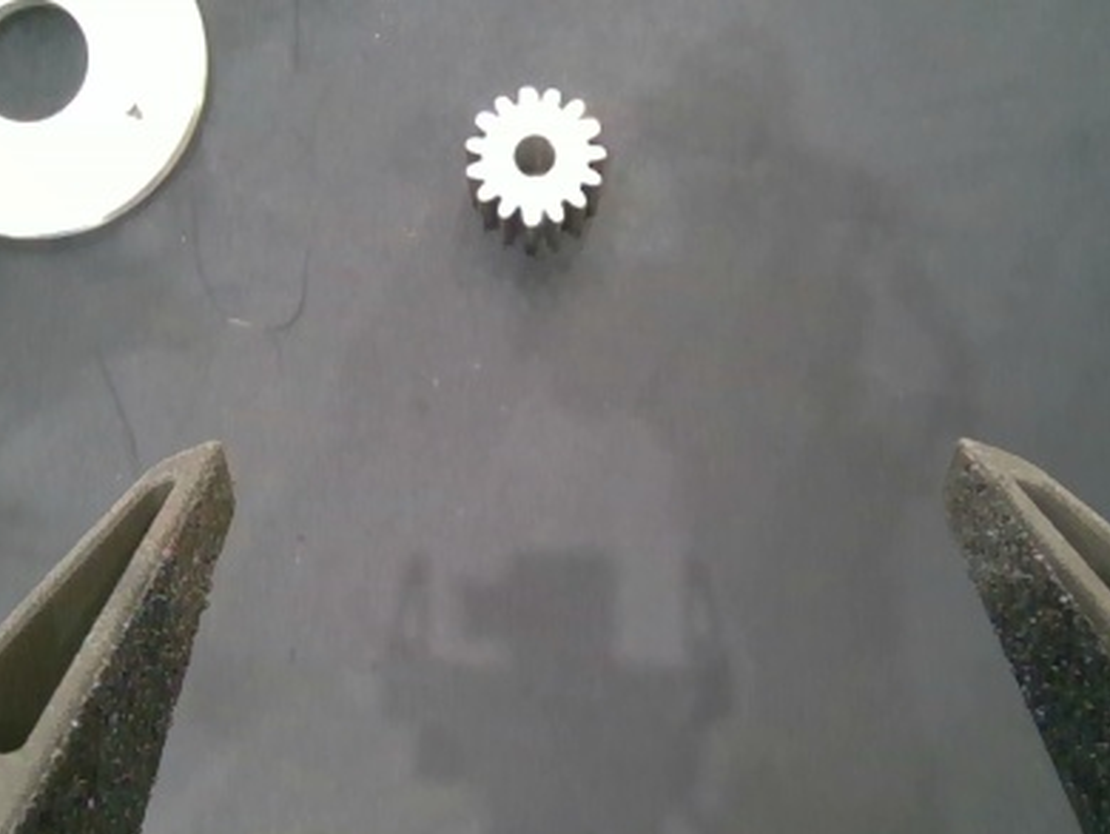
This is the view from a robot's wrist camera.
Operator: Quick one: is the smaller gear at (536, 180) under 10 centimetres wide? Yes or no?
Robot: yes
